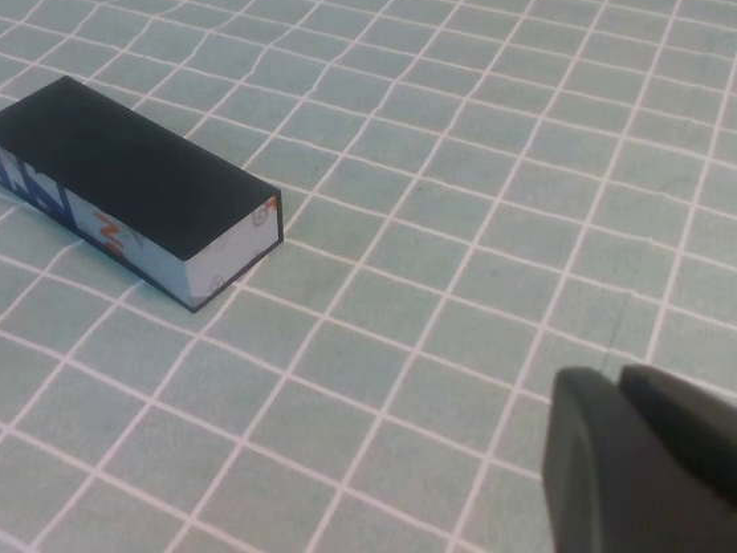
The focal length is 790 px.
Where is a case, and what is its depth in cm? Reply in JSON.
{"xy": [119, 182], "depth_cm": 41.4}
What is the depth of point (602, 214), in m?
0.438
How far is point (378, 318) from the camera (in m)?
0.391
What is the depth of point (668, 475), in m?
0.087
